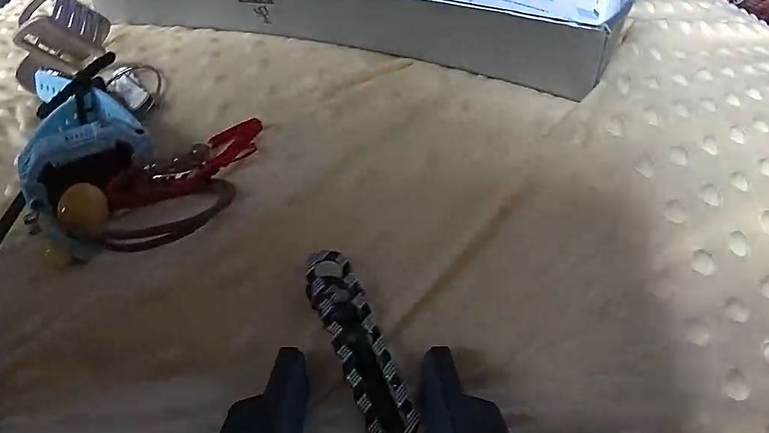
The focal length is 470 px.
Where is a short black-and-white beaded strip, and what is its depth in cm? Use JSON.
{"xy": [347, 309], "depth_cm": 11.9}
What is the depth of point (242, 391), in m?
0.108
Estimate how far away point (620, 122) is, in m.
0.163
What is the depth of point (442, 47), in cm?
18.4
